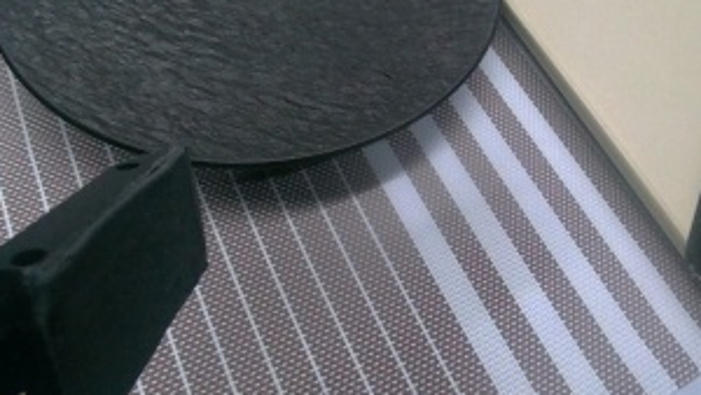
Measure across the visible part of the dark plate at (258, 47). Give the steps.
Actual size ≈ 18.3 cm
Edges: (1, 49), (484, 49)
Size in the image = 484 - 1 = 483 px
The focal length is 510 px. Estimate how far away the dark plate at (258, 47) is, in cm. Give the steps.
Distance from the camera = focal length · actual size / size in the image = 510 · 18.3 / 483 = 19.3 cm
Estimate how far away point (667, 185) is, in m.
0.210
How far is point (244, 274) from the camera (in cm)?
17.8
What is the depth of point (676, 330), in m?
0.186
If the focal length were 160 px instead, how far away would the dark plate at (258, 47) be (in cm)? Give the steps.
Distance from the camera = focal length · actual size / size in the image = 160 · 18.3 / 483 = 6.1 cm
